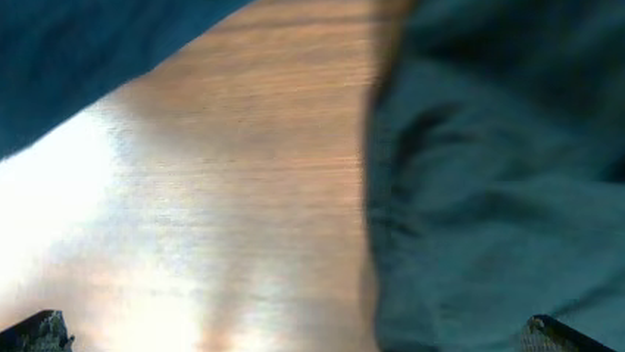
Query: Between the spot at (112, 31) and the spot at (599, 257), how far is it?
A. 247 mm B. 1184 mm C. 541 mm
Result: A
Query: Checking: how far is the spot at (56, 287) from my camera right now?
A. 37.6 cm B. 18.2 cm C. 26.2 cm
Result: A
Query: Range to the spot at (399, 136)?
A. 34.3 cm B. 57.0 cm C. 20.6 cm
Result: C
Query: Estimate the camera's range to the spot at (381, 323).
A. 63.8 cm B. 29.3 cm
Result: B
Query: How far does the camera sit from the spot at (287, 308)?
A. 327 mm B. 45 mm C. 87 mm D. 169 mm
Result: A
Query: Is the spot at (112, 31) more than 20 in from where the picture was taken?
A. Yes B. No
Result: B
